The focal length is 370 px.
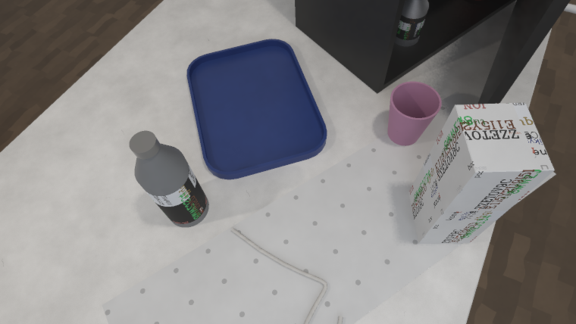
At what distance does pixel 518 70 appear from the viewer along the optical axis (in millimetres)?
466

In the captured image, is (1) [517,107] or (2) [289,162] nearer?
(1) [517,107]

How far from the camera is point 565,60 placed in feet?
5.129

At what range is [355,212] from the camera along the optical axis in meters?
0.549

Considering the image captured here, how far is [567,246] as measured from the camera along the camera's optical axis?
1173 millimetres

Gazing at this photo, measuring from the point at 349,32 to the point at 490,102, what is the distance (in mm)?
250

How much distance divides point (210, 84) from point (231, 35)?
0.458 feet

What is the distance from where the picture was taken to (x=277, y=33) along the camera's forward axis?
757 mm

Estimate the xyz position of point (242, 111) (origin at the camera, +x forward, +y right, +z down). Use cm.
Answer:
(65.4, -8.0, -8.9)

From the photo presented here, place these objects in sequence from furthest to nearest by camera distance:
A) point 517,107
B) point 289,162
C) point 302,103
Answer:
1. point 302,103
2. point 289,162
3. point 517,107

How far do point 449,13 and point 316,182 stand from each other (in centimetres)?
46.1

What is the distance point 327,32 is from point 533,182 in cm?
44.3

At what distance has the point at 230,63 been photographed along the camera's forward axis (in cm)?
71.5

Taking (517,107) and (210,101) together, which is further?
(210,101)

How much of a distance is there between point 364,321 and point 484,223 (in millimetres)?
193

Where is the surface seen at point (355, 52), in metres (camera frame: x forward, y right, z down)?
(0.645, 0.118, -0.191)

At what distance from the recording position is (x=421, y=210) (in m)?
0.504

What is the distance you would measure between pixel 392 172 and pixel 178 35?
517 millimetres

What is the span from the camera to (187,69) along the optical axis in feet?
2.278

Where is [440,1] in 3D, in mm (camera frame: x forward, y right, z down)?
(761, 313, -329)

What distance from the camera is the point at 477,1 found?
2.478 feet

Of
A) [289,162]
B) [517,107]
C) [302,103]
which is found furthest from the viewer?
[302,103]
